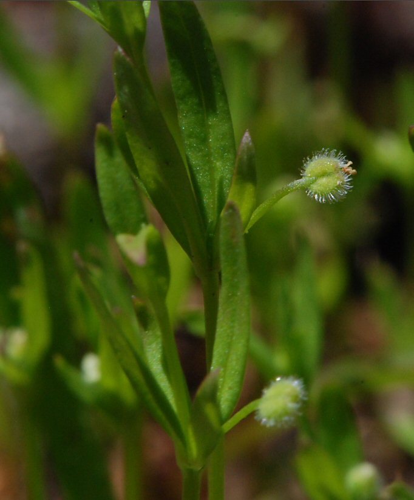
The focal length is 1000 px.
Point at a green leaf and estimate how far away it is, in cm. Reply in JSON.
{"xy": [231, 311], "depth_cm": 4.6}
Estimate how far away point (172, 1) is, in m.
0.047
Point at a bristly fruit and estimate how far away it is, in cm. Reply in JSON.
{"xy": [328, 176], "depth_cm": 4.6}
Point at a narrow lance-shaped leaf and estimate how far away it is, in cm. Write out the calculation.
Location: (158, 159)
Edge pixels: (116, 54), (200, 266)
Size in pixels = √((200 − 116)² + (266 − 54)²) = 228 px
Real size ≈ 1.1 cm
Depth = focal length × real size / size in pixels = 1000 × 1.1 / 228 = 4.8 cm
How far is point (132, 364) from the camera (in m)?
0.047
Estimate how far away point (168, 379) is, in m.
0.048
